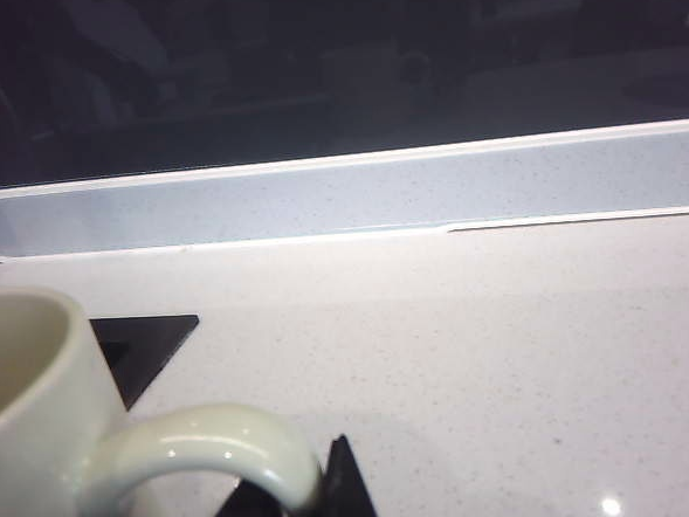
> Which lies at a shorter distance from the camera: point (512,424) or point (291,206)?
point (512,424)
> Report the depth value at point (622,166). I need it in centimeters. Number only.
32.1
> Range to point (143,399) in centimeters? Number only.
23.9
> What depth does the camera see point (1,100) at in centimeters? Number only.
40.0
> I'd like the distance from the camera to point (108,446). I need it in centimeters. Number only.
8.3
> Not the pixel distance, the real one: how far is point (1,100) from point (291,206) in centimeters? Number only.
23.2
